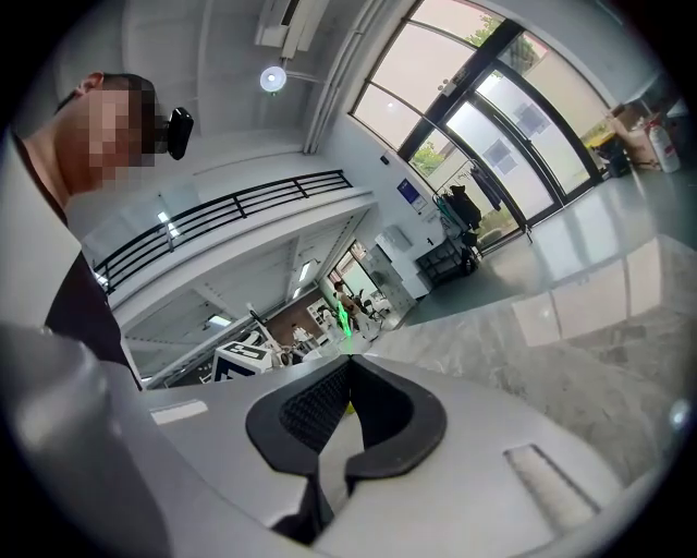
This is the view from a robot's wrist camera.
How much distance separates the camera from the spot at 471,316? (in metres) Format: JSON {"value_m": 0.48}
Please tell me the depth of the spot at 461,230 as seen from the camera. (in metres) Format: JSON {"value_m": 2.44}
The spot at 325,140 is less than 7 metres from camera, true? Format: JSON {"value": true}
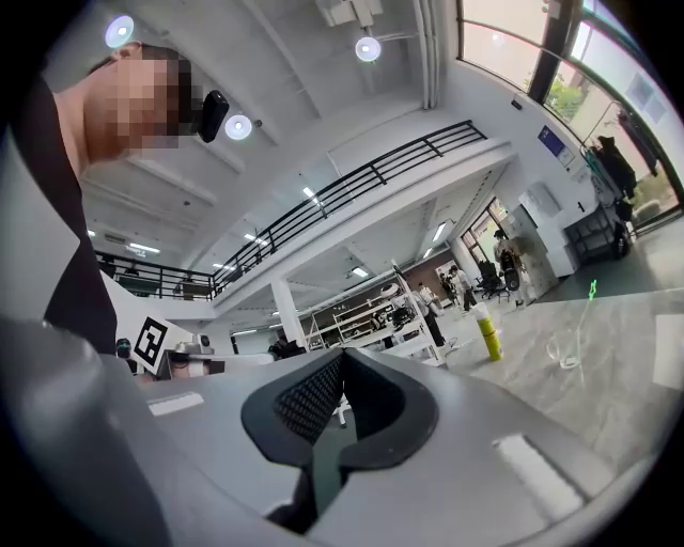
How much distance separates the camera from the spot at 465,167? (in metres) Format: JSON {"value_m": 2.09}
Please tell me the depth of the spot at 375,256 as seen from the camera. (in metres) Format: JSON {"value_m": 4.81}
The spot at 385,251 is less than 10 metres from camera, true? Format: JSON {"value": true}
